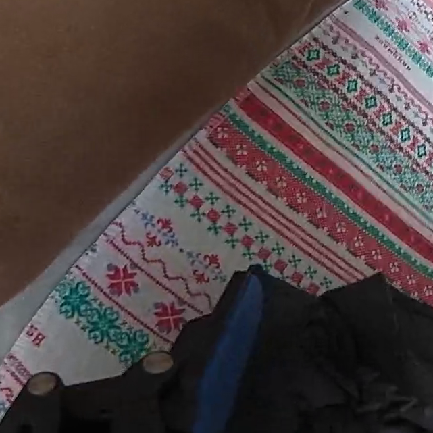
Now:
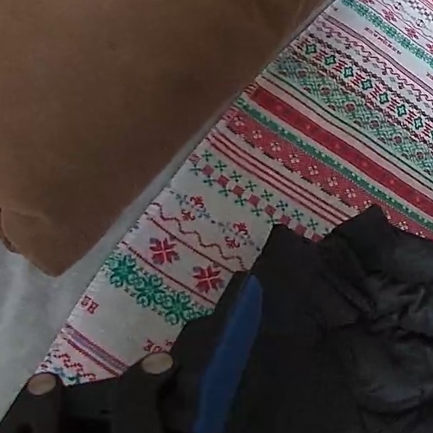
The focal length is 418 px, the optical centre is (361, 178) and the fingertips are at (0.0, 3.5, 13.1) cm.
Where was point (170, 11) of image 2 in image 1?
out of view
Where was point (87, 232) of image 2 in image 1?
[40, 248]
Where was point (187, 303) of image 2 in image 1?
[145, 343]
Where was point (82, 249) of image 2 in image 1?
[32, 269]
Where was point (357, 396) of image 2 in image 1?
out of view
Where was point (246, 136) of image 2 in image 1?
[228, 150]
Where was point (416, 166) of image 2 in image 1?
[415, 200]
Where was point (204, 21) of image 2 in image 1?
[196, 13]
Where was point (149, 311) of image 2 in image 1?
[102, 349]
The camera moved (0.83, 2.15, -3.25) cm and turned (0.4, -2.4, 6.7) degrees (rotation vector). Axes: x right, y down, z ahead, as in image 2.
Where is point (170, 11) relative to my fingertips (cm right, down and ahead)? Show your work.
Same point in image 1: out of view, so can't triangulate
Depth ≈ 18.4 cm
Right of the camera ≈ -9.7 cm
Down from the camera ≈ -8.5 cm
From the fingertips = (right, down, depth) − fingertips = (-9.7, -8.5, 18.4) − (0.0, 3.5, 13.1) = (-9.7, -12.0, 5.3) cm
If I closed now, would that point be between the fingertips? no
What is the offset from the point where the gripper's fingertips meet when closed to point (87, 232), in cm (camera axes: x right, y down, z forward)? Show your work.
Same point in image 1: (40, 248)
Lens distortion: too large to triangulate
Depth ≈ 15.3 cm
Right of the camera ≈ -12.0 cm
Down from the camera ≈ 2.3 cm
From the fingertips = (right, down, depth) − fingertips = (-12.0, 2.3, 15.3) − (0.0, 3.5, 13.1) = (-12.0, -1.2, 2.2) cm
If I closed now, would that point be between the fingertips? no
